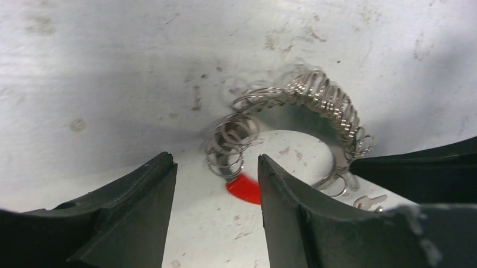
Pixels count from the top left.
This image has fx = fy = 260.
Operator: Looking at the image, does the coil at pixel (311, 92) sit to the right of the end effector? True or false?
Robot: True
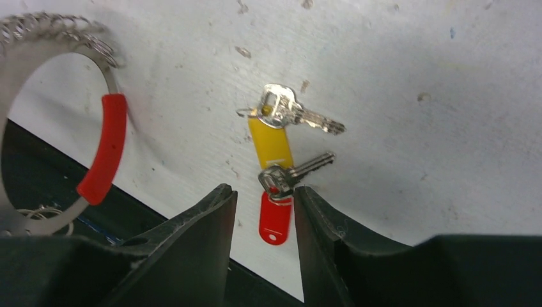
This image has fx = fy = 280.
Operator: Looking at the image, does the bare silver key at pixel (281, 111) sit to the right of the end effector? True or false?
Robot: True
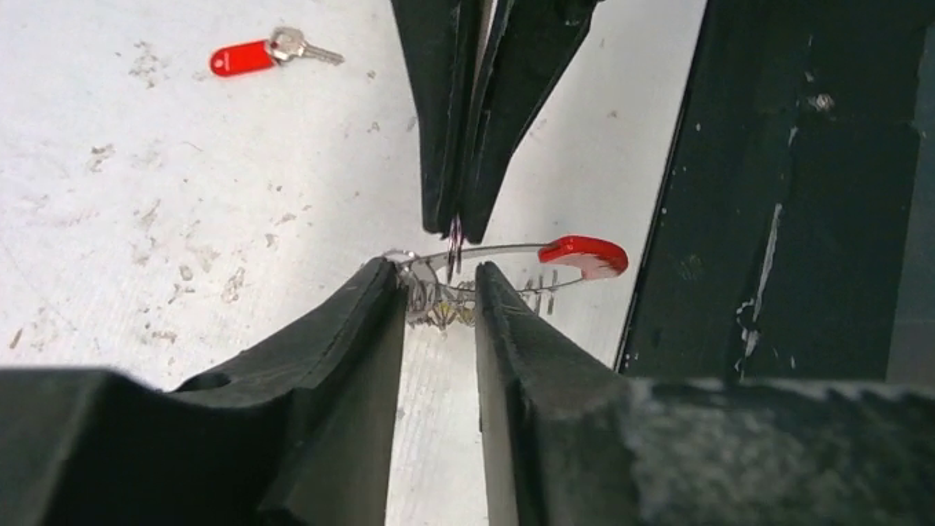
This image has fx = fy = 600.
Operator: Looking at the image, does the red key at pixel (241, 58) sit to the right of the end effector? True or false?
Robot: False
